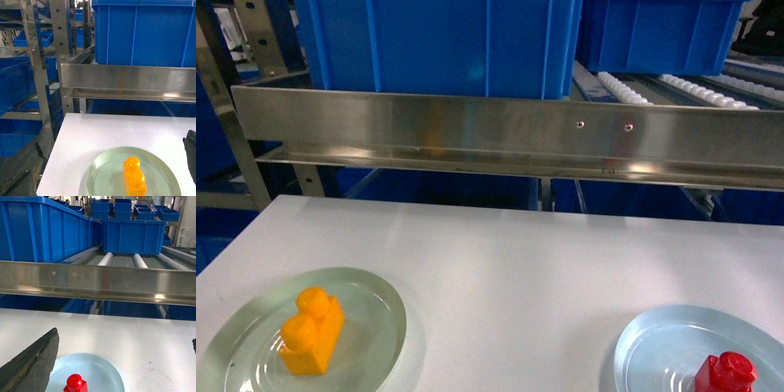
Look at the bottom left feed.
Which is closest to the camera between the point at [95, 384] and the red block @ [75, 384]?
A) the point at [95, 384]
B) the red block @ [75, 384]
-> B)
How much distance lies between the red block @ [75, 384] and the point at [83, 227], point to point?
A) 1063 mm
B) 683 mm
-> B)
How much distance separates the camera from the point at [22, 374]?
A) 268 mm
B) 67 mm
C) 134 mm
-> B)
What distance separates the point at [6, 338] from the camera?
A) 241 mm
B) 459 mm
-> B)
How far into the scene is the point at [64, 216], counting from the camera?
A) 523 mm
B) 313 mm
-> A)
